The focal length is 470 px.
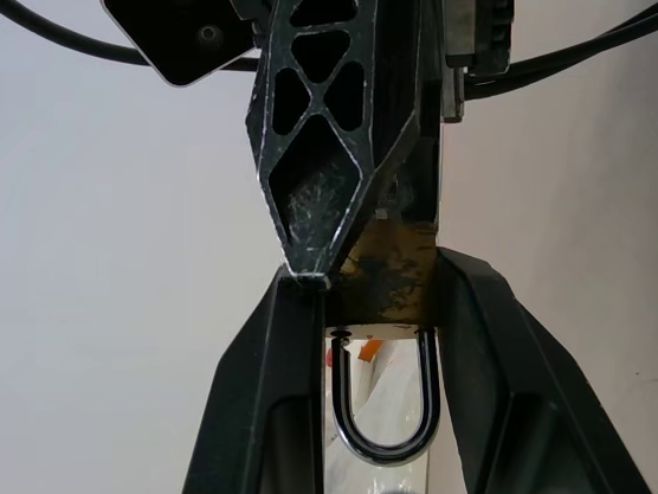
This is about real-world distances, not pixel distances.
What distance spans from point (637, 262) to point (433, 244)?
0.453ft

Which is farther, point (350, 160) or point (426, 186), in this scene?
point (426, 186)

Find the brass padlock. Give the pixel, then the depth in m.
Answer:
(388, 277), 0.089 m

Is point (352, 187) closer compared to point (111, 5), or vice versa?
point (352, 187)

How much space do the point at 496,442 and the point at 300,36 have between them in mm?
67

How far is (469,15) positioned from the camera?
10.2cm

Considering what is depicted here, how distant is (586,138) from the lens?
0.240m

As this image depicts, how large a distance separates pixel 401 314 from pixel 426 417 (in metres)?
0.024

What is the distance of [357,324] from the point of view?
0.088 metres

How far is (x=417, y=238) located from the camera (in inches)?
3.57

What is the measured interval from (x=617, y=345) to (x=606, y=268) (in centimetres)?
3.5

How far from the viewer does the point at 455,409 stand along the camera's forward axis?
3.17 inches

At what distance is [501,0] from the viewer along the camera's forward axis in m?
0.100

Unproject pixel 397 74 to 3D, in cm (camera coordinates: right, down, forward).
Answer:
(1.0, -2.7, 7.1)

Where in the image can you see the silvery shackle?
(386, 411)

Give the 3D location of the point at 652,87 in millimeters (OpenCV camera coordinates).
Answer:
(144, -71, 202)

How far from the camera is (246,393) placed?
6.2cm

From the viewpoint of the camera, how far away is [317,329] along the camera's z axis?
0.068 metres

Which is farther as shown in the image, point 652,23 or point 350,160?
point 652,23
